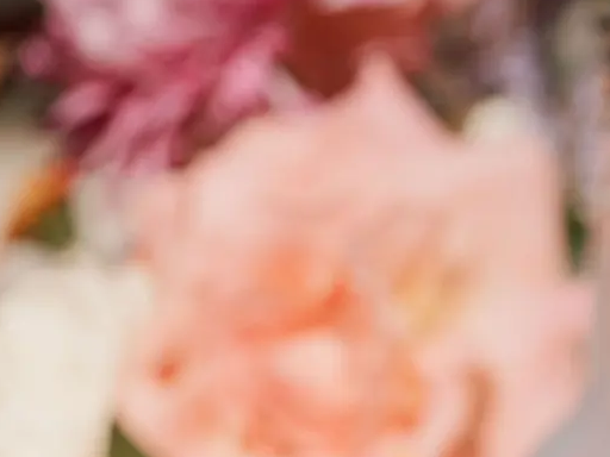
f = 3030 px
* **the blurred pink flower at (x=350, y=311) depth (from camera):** 77.4 cm
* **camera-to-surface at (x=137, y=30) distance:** 78.6 cm
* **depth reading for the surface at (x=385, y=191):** 77.6 cm
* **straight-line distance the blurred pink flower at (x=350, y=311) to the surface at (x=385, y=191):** 3.2 cm
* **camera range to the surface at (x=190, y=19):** 78.5 cm
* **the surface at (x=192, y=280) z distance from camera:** 78.1 cm
